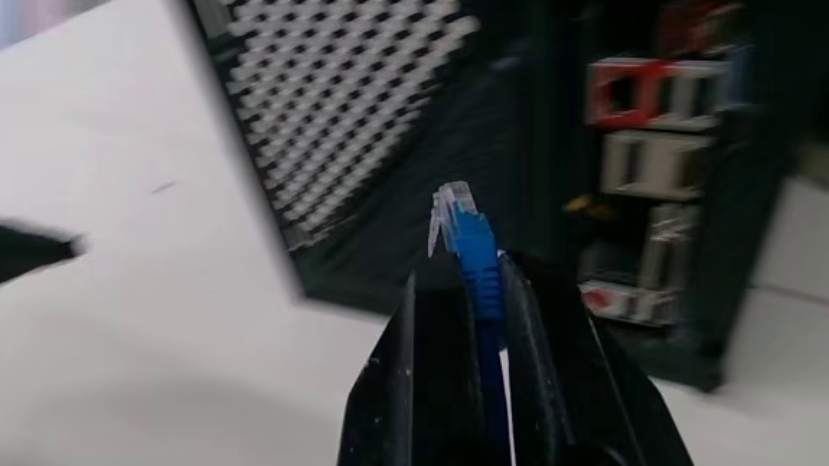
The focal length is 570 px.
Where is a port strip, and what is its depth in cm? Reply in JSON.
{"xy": [658, 147], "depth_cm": 16.4}
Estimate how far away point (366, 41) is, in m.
0.176
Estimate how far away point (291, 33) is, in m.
0.184
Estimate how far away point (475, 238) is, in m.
0.098
